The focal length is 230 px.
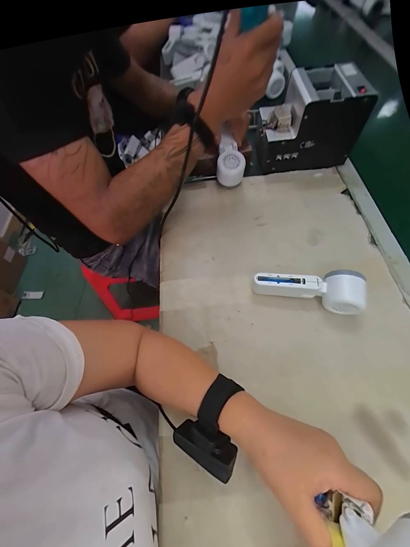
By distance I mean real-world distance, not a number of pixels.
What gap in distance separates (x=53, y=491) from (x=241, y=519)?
23.3 centimetres

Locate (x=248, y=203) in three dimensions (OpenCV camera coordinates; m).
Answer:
(0.092, -0.146, 0.482)

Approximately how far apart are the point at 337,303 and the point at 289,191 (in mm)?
266

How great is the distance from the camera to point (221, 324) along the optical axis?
0.375m

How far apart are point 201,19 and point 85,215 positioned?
2.372 feet

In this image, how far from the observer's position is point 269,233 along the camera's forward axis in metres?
0.455

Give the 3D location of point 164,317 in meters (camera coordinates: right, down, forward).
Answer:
(-0.068, 0.074, 0.384)

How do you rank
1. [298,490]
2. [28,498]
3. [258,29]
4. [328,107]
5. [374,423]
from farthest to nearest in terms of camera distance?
1. [328,107]
2. [374,423]
3. [258,29]
4. [298,490]
5. [28,498]

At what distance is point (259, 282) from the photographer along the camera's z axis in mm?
372

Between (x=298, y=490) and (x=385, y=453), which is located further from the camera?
(x=385, y=453)

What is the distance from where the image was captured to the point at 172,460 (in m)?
0.299

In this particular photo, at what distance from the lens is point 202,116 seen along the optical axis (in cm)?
31.6

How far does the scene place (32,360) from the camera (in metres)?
0.189

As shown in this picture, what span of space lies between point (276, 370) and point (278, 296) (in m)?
0.117

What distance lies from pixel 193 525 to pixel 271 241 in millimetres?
425

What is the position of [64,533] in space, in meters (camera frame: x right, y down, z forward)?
(-0.094, 0.174, 0.154)

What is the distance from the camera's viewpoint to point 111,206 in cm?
35.9

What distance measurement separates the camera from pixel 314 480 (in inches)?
7.55

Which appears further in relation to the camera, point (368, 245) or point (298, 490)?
point (368, 245)

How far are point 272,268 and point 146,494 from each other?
1.140 feet

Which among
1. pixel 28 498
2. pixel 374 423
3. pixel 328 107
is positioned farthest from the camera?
pixel 328 107

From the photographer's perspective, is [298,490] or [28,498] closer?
[28,498]

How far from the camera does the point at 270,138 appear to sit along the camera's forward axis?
1.538 ft
